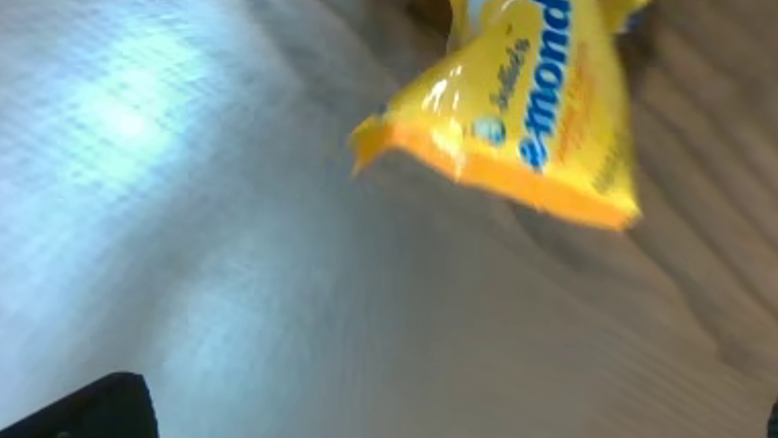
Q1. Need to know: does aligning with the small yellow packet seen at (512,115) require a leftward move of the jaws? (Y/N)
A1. N

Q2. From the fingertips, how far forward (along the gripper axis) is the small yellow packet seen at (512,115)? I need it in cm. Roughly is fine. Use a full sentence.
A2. Along where the gripper points, the separation between its tips and the small yellow packet seen at (512,115) is 5cm.

